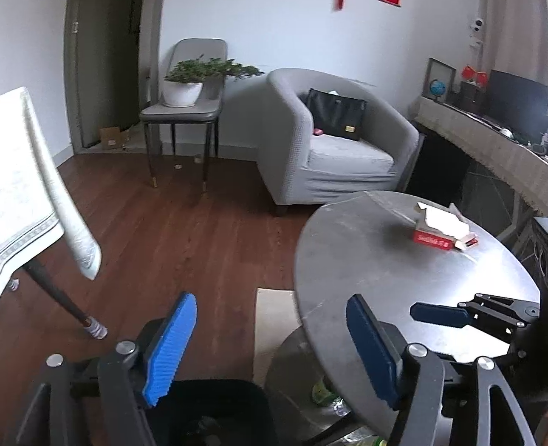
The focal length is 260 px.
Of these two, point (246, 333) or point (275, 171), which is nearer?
point (246, 333)

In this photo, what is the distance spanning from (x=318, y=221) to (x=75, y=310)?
664 millimetres

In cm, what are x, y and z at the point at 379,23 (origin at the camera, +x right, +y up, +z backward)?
(65.9, 123.6, -117.0)

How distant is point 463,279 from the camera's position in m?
0.295

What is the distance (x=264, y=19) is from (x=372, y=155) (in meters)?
1.025

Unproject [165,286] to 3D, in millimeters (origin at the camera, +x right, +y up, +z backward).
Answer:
(-376, -220, -836)

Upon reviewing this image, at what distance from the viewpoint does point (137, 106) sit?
222.4 cm

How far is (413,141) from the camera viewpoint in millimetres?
1082

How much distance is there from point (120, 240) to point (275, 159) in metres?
0.759

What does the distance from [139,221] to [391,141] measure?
128.0 cm

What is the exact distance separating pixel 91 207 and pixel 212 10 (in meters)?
1.331

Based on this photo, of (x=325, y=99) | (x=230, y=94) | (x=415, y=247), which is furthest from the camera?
(x=230, y=94)

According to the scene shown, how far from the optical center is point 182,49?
4.084 ft

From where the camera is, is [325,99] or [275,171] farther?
[325,99]

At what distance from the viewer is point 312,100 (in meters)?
1.249

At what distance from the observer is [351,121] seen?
124.0cm

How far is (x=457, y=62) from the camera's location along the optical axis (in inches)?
48.32

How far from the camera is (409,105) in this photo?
1477 millimetres

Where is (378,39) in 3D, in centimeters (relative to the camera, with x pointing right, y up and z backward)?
(65.2, 114.0, -123.6)

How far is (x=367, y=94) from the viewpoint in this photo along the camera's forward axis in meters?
1.272

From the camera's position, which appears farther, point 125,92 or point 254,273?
point 125,92

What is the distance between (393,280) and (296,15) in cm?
157.1

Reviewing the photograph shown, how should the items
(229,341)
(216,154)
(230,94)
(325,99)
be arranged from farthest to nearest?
1. (216,154)
2. (230,94)
3. (325,99)
4. (229,341)
